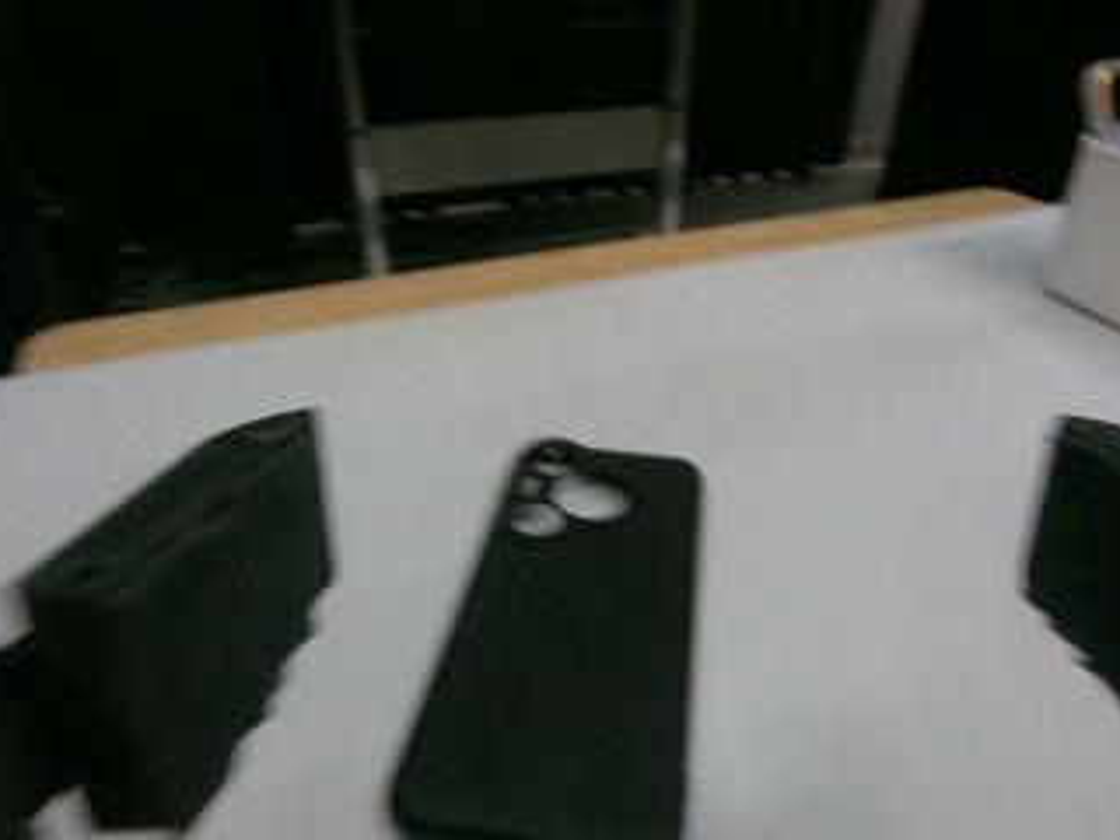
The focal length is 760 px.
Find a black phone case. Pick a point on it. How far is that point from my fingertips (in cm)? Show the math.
Where the fingertips would meet: at (673, 471), depth ≈ 11.4 cm
Black phone case: at (544, 757), depth ≈ 20.2 cm
Ahead = object depth - fingertip depth = 20.2 - 11.4 = 8.8 cm
Right of the fingertips ≈ -2.7 cm
Down from the fingertips ≈ 8.2 cm
Distance = sqrt(ahead^2 + right^2 + down^2) = sqrt(8.8^2 + (-2.7)^2 + 8.2^2) = 12.3 cm
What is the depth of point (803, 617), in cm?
25.9
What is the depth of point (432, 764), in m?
0.199
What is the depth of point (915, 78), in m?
1.471
